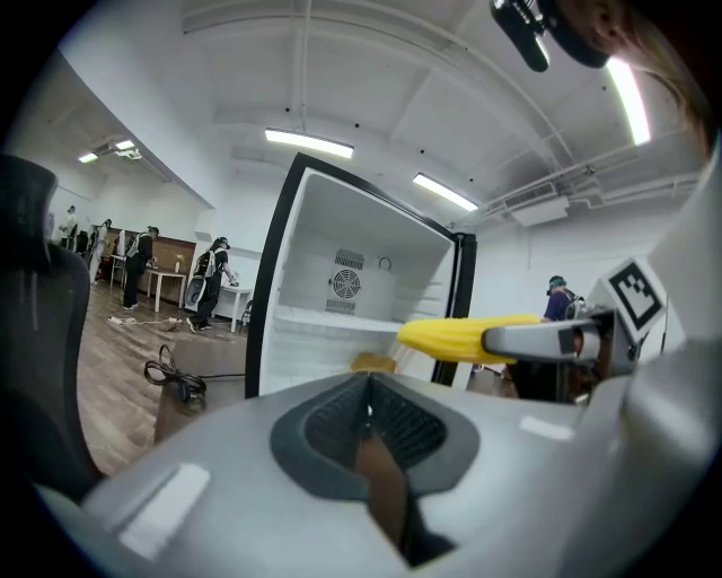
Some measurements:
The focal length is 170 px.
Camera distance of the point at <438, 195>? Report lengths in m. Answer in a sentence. The camera sees the point at <438, 195> at a depth of 3.15 meters.
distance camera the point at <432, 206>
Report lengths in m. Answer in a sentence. The distance from the camera to the point at <432, 206> is 3.51 meters.
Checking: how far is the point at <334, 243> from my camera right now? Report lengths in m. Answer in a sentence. The depth of the point at <334, 243> is 0.48 meters.
